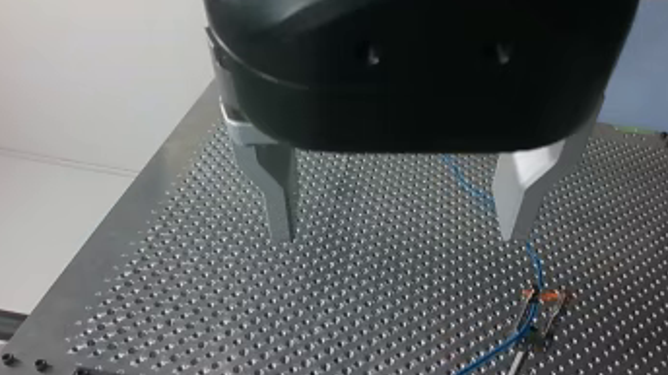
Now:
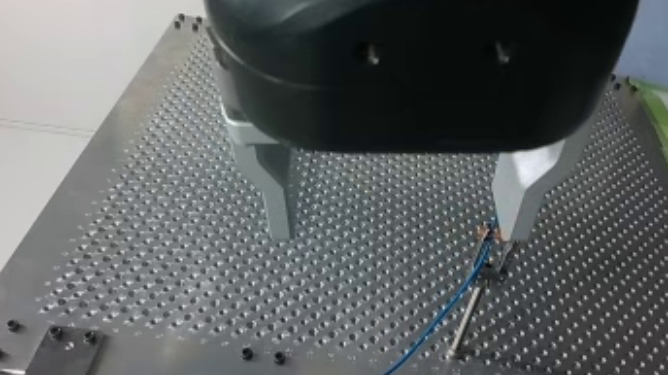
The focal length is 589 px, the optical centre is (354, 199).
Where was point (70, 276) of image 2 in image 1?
[102, 317]
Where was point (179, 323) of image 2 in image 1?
[206, 371]
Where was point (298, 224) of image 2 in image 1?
[332, 273]
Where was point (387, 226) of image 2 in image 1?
[425, 279]
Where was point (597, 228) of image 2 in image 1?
[649, 292]
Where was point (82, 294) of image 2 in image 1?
[112, 336]
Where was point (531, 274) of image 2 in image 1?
[577, 339]
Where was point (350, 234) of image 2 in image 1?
[386, 286]
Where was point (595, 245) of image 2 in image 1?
[646, 310]
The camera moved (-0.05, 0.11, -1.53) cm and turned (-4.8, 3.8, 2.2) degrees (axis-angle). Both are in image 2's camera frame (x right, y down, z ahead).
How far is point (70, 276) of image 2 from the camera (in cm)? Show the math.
In image 1: (102, 317)
Lens distortion: small
With the camera's turn undone = (102, 317) rotated by (4.8, -3.8, -2.2) degrees = (62, 280)
Shift in x = 62 - 70 = -8 px, too small to triangulate
Depth by eye: about 59.0 cm
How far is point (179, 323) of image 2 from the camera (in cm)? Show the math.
In image 1: (206, 371)
Lens distortion: small
With the camera's turn undone = (206, 371) rotated by (4.8, -3.8, -2.2) degrees = (173, 327)
Shift in x = 173 - 179 = -6 px, too small to triangulate
Depth by eye: about 56.3 cm
